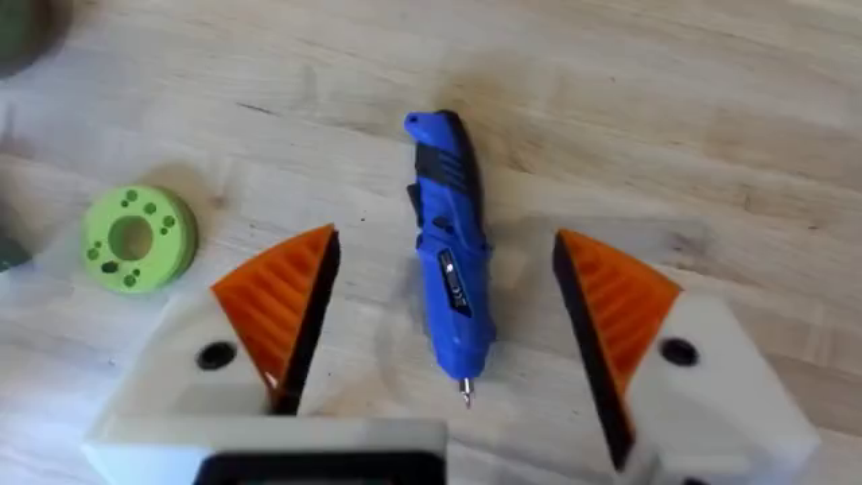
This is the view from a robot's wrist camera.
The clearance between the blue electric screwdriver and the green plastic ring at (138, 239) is 17.8 centimeters.
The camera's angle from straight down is 4 degrees.
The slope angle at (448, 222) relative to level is 6 degrees.
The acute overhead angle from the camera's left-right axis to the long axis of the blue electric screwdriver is 84 degrees.
